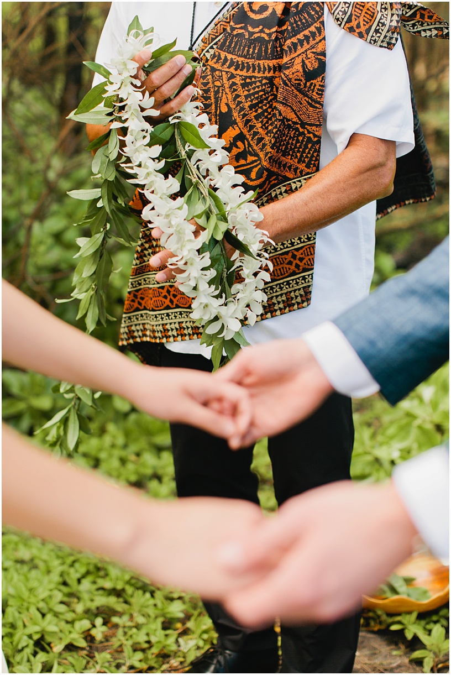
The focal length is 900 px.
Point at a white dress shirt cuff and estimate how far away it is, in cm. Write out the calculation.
Position in the image: (340, 361)
Opposite edges: (313, 328), (367, 396)
Size in pixels = sqrt((367 - 313)^2 + (396 - 328)^2) = 87 px
Real size ≈ 9.9 cm
Depth = focal length * real size / size in pixels = 900 * 9.9 / 87 = 102.4 cm
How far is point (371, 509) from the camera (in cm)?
86.4
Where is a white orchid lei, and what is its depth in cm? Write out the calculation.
Position in the image: (166, 211)
Opposite edges: (112, 60), (236, 349)
Size in pixels = sqrt((236 - 112)^2 + (349 - 60)^2) = 314 px
Real size ≈ 41.6 cm
Depth = focal length * real size / size in pixels = 900 * 41.6 / 314 = 119.2 cm
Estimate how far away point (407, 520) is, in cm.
86.7
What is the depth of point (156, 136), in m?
1.196
